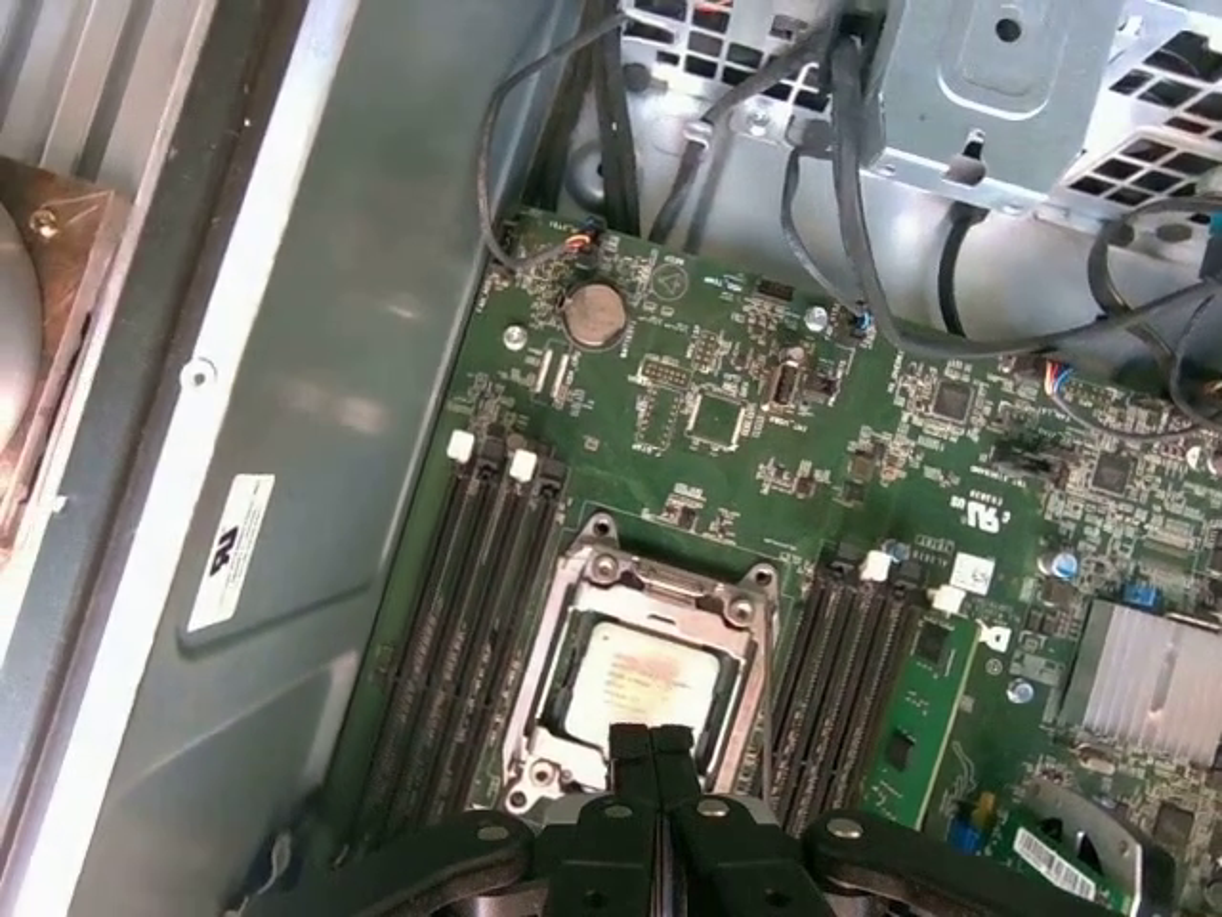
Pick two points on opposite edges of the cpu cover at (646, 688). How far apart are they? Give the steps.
True size ≈ 7.6 cm
Endpoints: (531, 654), (752, 720)
Size in pixels = √((752 − 531)² + (720 − 654)²) = 231 px
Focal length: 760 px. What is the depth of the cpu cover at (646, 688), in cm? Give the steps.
Depth = focal length × true size ÷ size in pixels = 760 × 7.6 ÷ 231 = 25.0 cm
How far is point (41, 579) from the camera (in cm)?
10.3
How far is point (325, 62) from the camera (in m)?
0.106
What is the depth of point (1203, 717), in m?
0.239
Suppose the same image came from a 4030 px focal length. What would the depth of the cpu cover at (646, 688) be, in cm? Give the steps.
Depth = focal length × true size ÷ size in pixels = 4030 × 7.6 ÷ 231 = 132.6 cm
